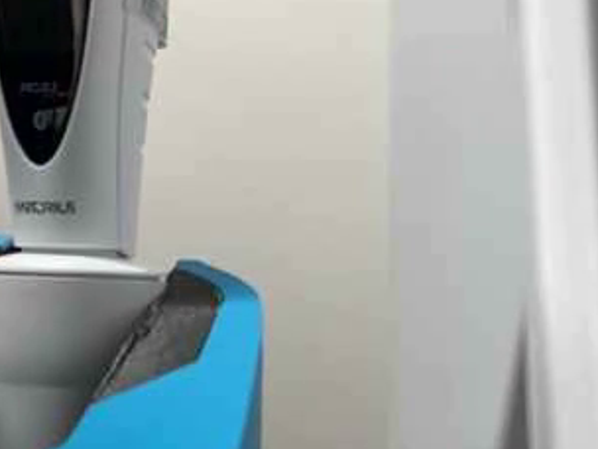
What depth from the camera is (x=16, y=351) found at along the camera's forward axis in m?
0.123

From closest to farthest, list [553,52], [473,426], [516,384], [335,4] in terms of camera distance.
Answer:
1. [553,52]
2. [516,384]
3. [473,426]
4. [335,4]

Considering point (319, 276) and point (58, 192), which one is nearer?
point (58, 192)

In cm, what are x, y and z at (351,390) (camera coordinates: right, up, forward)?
(5.8, -18.4, 94.8)

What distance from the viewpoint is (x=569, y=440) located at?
22.1 cm

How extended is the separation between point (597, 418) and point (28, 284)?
0.157m

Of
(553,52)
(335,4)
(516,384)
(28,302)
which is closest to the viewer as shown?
(28,302)

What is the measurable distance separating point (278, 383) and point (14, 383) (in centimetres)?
85.1

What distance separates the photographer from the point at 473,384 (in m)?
0.416

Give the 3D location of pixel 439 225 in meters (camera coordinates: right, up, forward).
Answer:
(0.078, -0.001, 0.473)

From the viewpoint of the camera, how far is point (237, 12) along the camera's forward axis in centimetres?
96.9

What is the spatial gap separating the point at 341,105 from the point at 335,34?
79 millimetres

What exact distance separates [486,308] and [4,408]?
0.304 meters

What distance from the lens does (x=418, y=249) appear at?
519 millimetres

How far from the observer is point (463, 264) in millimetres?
435

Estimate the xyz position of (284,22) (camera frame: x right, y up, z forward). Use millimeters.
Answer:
(-16, 227, 960)

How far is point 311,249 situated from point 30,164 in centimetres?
83.6

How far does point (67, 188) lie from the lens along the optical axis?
0.422 feet

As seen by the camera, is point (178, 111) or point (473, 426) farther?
point (178, 111)

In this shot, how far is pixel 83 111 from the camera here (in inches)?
4.99

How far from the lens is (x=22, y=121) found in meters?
0.128

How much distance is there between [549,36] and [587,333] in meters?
0.090

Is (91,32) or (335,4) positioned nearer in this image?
(91,32)
